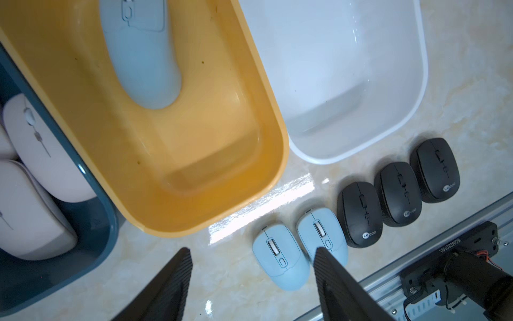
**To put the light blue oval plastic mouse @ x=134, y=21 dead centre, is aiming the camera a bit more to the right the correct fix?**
No

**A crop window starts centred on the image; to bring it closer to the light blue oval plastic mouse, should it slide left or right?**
Left

